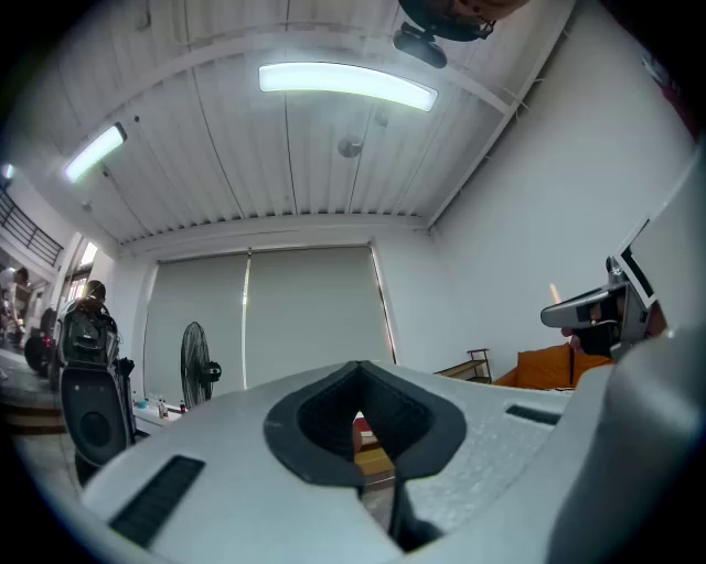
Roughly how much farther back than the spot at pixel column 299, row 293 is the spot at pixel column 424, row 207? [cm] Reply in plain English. Around 37 cm deeper.
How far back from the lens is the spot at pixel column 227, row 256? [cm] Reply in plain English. Depth: 198 cm.
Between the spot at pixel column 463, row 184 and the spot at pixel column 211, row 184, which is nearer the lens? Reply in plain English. The spot at pixel column 211, row 184 is closer to the camera.
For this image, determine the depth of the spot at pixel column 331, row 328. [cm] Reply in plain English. Somewhere near 189 cm.
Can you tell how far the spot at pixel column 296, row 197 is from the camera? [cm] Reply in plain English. The depth is 186 cm.
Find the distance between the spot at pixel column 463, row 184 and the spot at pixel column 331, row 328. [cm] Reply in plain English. They're about 253 cm apart.
